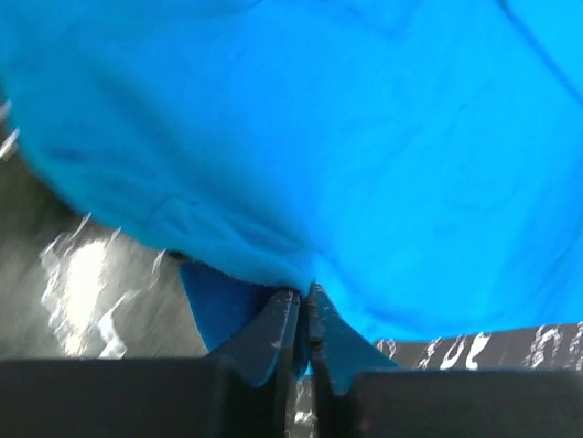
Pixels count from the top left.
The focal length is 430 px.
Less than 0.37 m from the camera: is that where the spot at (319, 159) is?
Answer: yes
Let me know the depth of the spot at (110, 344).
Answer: roughly 204 mm
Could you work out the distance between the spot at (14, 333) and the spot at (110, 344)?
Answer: roughly 40 mm
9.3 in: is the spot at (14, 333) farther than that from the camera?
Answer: no
